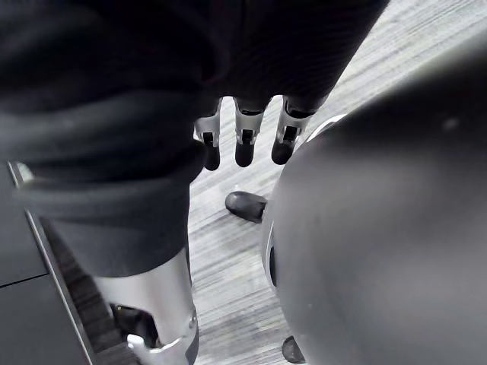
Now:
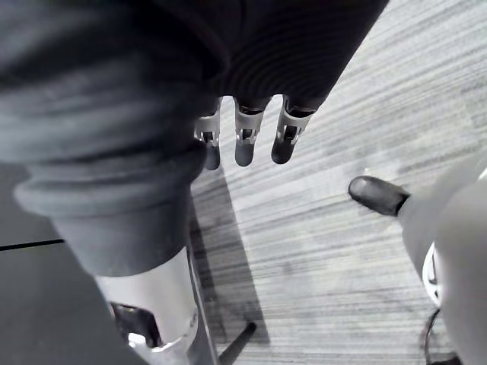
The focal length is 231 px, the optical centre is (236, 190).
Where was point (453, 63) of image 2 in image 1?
hidden
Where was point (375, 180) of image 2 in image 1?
[243, 194]
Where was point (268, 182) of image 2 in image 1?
hidden
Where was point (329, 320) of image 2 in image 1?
[233, 328]
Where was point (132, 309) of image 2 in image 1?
on the gripper
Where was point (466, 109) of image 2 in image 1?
hidden
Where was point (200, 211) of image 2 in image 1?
hidden
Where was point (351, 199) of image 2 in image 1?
[230, 213]
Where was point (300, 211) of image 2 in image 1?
[192, 232]
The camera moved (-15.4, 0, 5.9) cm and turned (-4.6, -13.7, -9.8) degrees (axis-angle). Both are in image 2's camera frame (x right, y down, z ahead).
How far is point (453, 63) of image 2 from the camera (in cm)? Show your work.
In image 1: hidden, so can't triangulate
Depth ~ 47.0 cm
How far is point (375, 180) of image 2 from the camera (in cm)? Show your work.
In image 1: (243, 194)
Lens distortion: small
Corrected for the turn = (243, 194) rotated by (4.6, 13.7, 9.8) degrees = (300, 181)
Disparity in x = 300 - 375 = -75 px
Pixels from centre = 300 - 236 = 64 px
Depth = (focal length * move right - pixels from centre * move ahead) / disparity = (231 * (-15.4) - 64 * 5.9) / (-75) = (-3557.4 - 377.6) / (-75) = -3935 / (-75) = 52.5 cm
